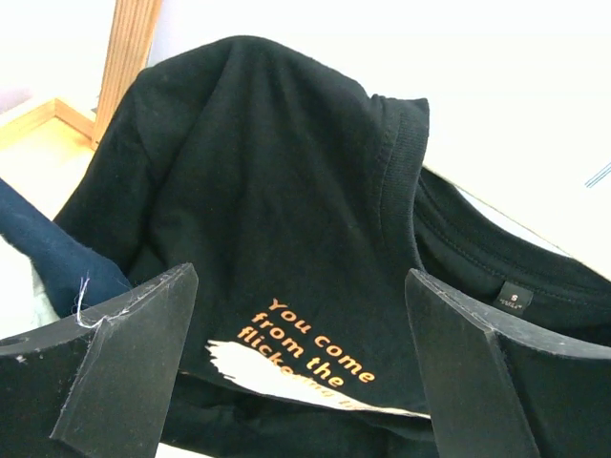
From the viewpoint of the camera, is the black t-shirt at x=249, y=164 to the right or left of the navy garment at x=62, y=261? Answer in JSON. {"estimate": "right"}
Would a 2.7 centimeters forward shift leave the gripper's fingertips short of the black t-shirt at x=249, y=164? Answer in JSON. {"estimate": true}
